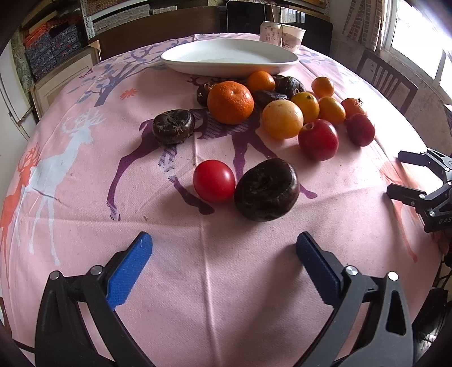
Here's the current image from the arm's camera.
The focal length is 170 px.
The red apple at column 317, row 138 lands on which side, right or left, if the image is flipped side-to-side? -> Left.
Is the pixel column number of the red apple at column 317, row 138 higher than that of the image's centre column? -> Yes.
